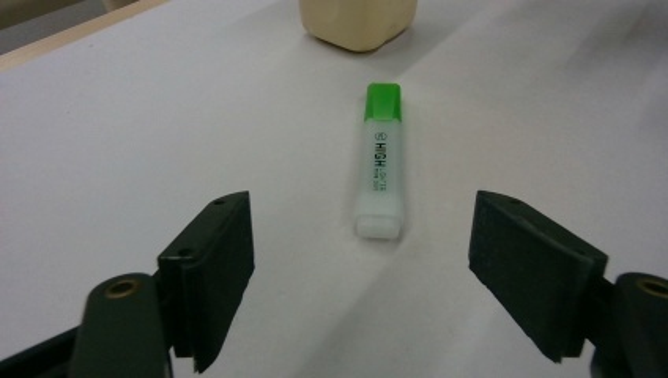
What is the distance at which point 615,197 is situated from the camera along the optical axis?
19.1cm

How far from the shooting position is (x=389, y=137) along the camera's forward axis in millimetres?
214

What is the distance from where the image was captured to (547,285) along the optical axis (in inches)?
2.87

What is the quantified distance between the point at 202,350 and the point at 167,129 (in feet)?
0.720

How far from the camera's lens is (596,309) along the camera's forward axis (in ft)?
0.219

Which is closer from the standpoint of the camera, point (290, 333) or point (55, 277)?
point (290, 333)

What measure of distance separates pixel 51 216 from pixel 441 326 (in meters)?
0.234

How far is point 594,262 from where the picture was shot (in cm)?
6.5

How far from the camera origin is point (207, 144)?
0.791 feet

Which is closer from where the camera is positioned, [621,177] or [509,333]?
[509,333]

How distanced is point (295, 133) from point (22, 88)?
0.258 m

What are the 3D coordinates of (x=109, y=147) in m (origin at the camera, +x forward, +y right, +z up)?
(0.246, -0.163, 0.030)

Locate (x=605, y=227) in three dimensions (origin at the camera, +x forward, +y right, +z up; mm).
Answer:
(180, 144, -20)

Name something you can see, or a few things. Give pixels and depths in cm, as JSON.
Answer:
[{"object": "green highlighter", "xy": [382, 161], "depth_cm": 20.3}]

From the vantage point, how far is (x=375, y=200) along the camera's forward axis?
0.608ft

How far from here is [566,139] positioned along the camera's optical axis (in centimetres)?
22.3

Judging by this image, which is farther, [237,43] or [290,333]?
[237,43]

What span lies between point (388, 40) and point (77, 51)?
0.303 m
